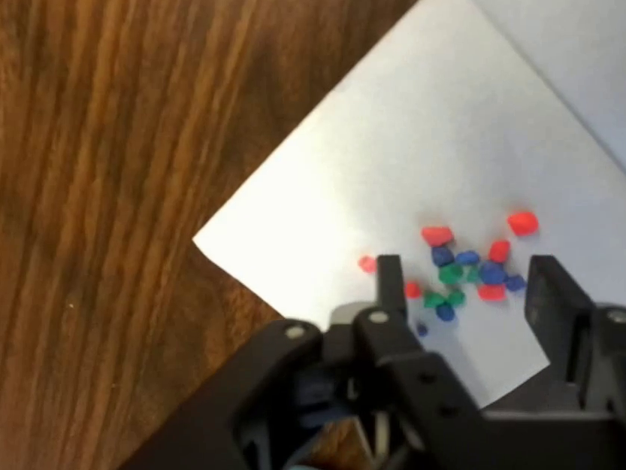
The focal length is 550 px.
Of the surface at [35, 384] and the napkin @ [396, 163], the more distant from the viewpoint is the surface at [35, 384].
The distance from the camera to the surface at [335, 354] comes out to 12.0cm.
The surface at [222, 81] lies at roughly 16.5cm from the camera.
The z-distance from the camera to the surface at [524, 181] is 16.3cm.
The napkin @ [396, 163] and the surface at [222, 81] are 5.7cm apart.
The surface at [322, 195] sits 17.6cm from the camera.
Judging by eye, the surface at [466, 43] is 14.9cm from the camera.
